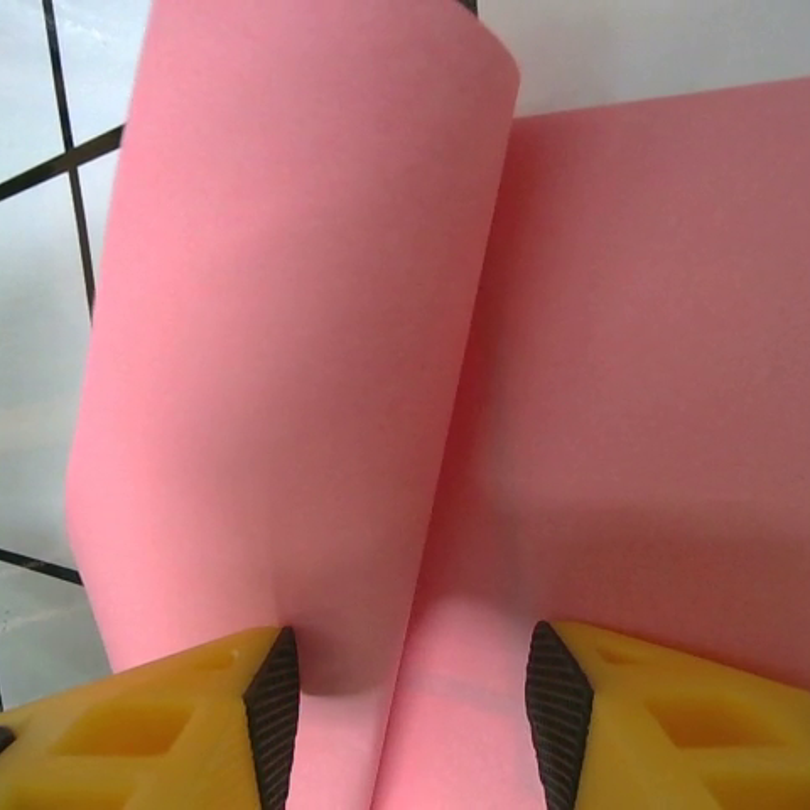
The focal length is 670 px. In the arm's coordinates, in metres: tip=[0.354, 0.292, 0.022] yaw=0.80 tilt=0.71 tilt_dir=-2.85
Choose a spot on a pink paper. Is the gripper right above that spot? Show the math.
Pink paper: pixel (311, 473)
Spot straight below the gripper: (458, 629)
Gap right in the image ≈ -0.013 m
Gap up in the image ≈ 0.026 m
Image right, in the arm's axes = (cos(yaw), sin(yaw)) = (cos(0.80), sin(0.80)) = (0.697, 0.717)
Image up, in the arm's axes = (-sin(yaw), cos(yaw)) = (-0.717, 0.697)
Move = gap right * image right + gap up * image up = -0.013 * (0.697, 0.717) + 0.026 * (-0.717, 0.697) = (-0.028, 0.009) m
Target = tip + move = (0.354, 0.292) + (-0.028, 0.009) = (0.326, 0.301) m
Length of the move = sqrt((-0.028)^2 + 0.009^2) = 0.029 m
Lined up (within 0.02 m)? 0.029 >= 0.02, so no
